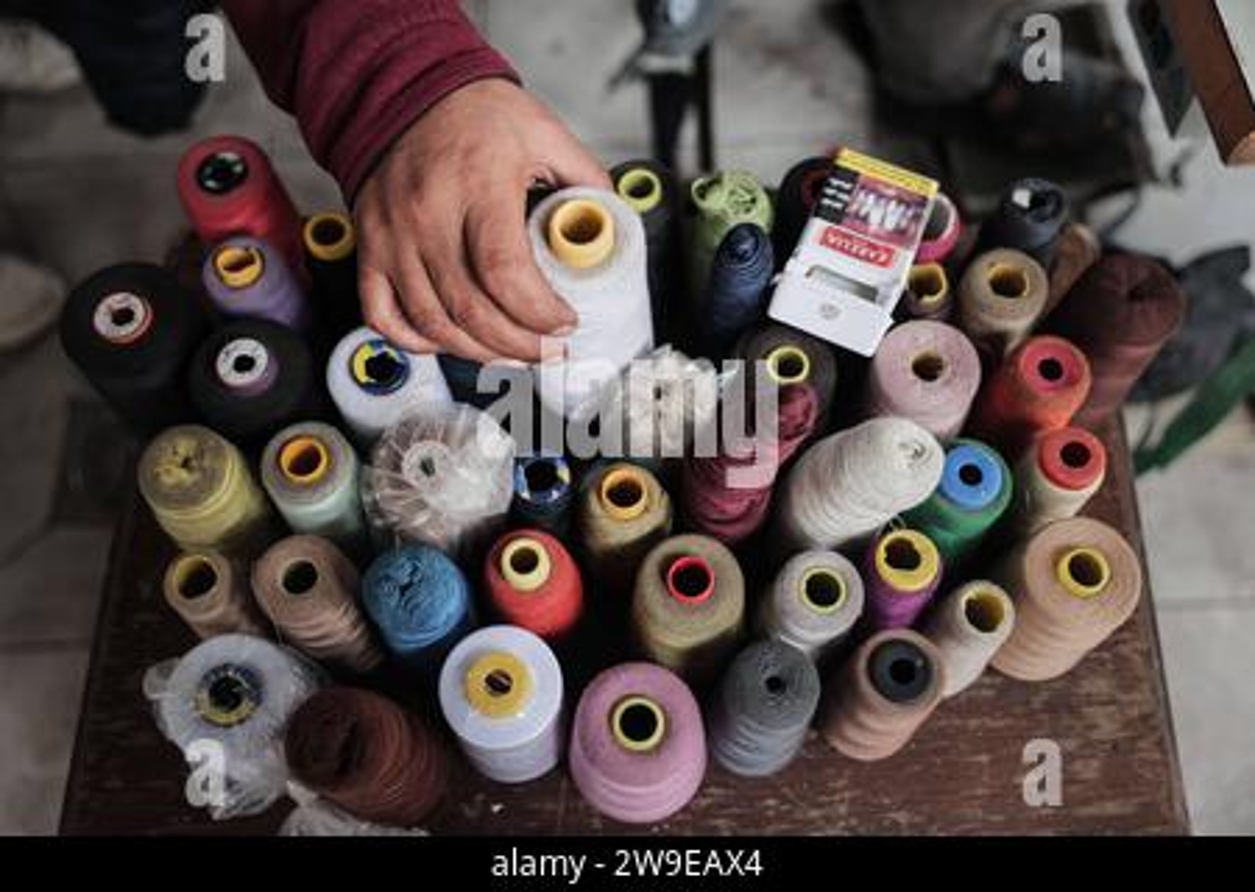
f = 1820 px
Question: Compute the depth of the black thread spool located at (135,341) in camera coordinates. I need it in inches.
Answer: 37.8 inches.

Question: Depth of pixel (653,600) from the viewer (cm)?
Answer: 90.7 centimetres.

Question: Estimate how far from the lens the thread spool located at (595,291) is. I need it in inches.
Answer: 35.2 inches.

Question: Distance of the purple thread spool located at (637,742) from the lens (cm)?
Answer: 89.8 centimetres.

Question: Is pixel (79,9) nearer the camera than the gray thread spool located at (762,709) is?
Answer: No.

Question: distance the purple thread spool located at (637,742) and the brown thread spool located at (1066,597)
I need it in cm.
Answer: 22.9 centimetres.

